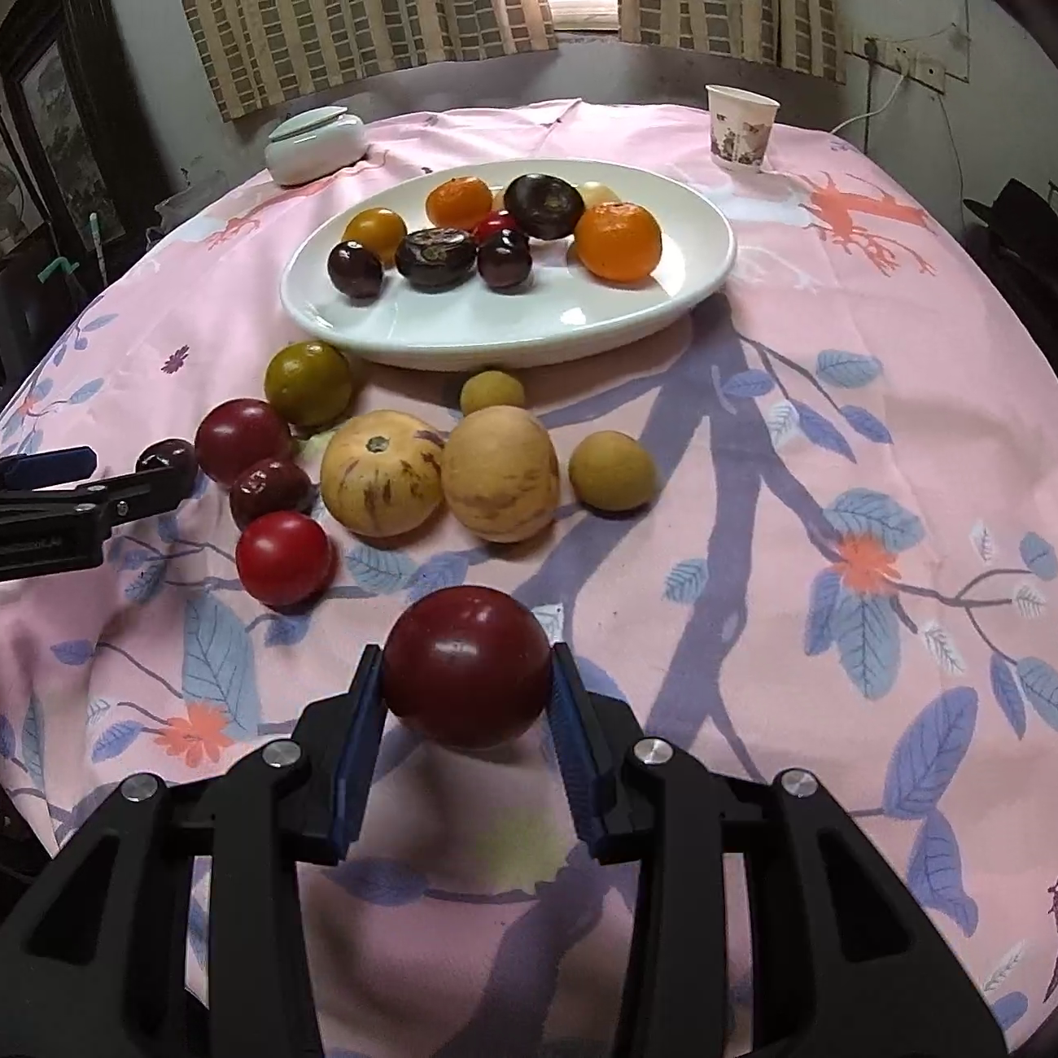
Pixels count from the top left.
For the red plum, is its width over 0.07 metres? no
